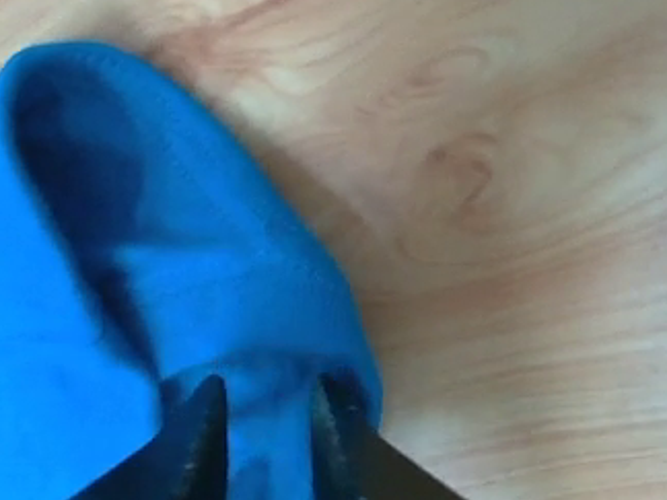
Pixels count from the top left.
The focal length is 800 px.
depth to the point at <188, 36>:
15.0 centimetres
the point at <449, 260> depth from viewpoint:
14.4 centimetres
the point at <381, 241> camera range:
14.7 centimetres
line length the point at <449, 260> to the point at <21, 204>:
7.9 centimetres
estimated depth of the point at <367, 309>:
15.0 centimetres
